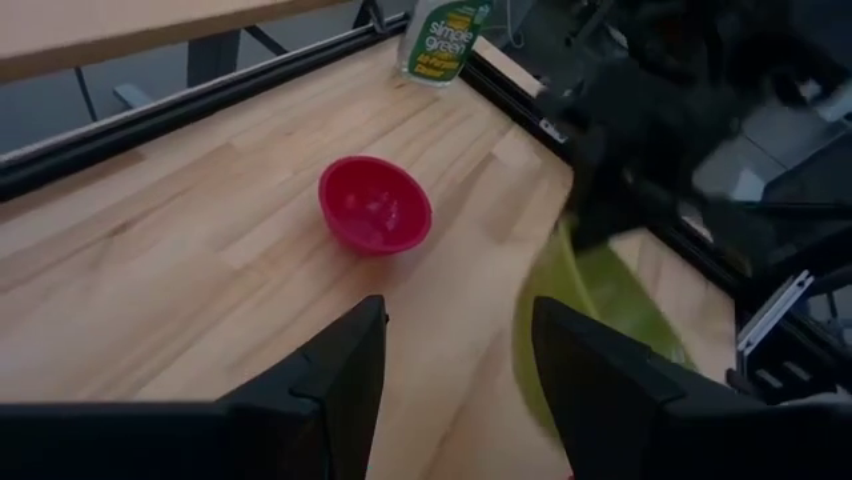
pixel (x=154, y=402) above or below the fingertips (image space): below
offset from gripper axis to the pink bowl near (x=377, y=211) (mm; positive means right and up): (-69, -73)
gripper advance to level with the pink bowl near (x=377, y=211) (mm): 365
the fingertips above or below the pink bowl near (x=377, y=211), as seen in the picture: below
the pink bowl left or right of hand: left
